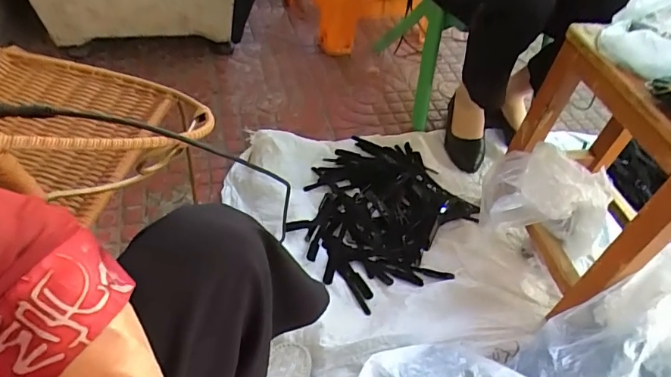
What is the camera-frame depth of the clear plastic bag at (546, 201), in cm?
77.3
